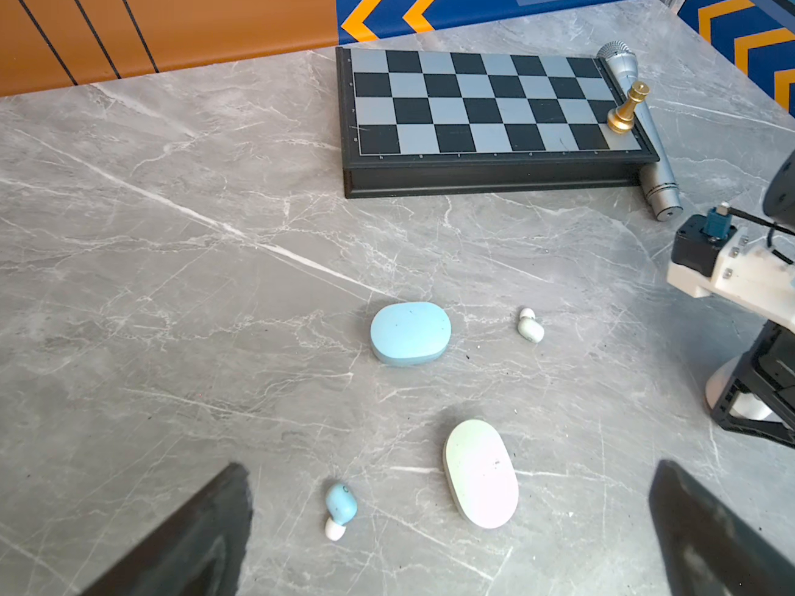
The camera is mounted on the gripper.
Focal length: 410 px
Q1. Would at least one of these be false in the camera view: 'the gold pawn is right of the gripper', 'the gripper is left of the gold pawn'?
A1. No

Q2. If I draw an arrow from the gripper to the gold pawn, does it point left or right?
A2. Right

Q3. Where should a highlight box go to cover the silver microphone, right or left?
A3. Right

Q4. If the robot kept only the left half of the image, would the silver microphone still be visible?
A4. No

